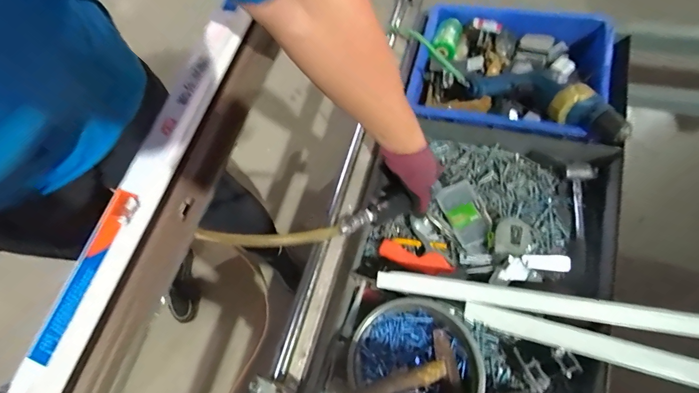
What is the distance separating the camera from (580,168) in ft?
2.19

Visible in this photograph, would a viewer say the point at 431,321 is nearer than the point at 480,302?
No

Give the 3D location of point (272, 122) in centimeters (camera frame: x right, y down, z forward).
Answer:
(-29.4, -28.0, 136.9)

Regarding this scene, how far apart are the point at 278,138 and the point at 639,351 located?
118.6 cm

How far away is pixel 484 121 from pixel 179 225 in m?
0.54

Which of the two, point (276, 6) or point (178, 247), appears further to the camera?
point (178, 247)

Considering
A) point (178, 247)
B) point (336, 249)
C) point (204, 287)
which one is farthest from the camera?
point (204, 287)

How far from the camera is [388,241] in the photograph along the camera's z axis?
2.226ft

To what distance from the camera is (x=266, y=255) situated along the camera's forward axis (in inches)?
45.92

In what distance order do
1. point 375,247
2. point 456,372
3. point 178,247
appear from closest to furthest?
point 178,247
point 456,372
point 375,247

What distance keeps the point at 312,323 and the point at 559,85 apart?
569mm

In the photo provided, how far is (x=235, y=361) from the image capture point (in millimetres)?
1150

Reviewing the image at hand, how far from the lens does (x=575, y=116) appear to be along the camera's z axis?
61.4cm

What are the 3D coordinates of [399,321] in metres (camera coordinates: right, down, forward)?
(0.085, 0.216, 0.619)

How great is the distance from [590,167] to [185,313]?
1.20 m

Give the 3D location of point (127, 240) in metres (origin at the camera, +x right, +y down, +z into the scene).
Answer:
(-0.221, 0.044, 0.357)

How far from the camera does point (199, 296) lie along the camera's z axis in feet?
4.03

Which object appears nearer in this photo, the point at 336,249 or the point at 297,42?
the point at 297,42

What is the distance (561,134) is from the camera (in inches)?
24.99

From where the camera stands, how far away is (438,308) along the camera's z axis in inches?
23.15

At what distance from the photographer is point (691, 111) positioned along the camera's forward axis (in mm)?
861

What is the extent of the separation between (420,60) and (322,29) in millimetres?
433

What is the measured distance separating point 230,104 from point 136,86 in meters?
0.18
